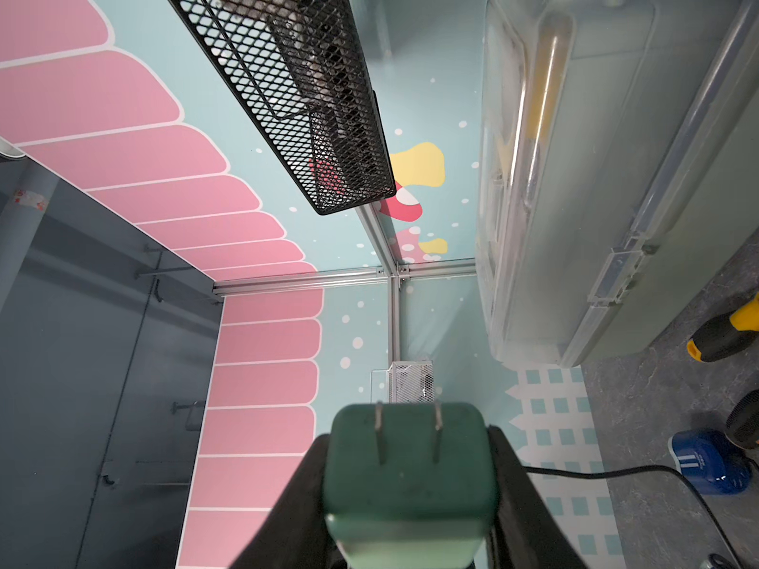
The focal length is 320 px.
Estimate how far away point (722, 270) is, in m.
0.319
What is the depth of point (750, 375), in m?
0.300
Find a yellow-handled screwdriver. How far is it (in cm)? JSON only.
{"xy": [730, 331], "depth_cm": 29.0}
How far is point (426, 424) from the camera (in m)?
0.082
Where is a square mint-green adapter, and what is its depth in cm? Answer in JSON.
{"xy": [410, 495], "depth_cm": 7.3}
